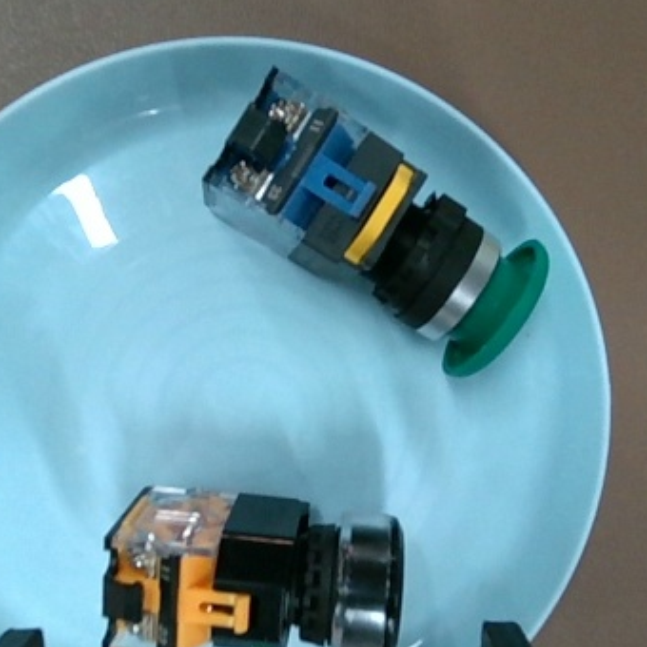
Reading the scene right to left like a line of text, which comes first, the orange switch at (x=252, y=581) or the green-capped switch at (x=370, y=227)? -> the green-capped switch
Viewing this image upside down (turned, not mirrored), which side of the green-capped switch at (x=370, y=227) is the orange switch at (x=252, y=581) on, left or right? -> right
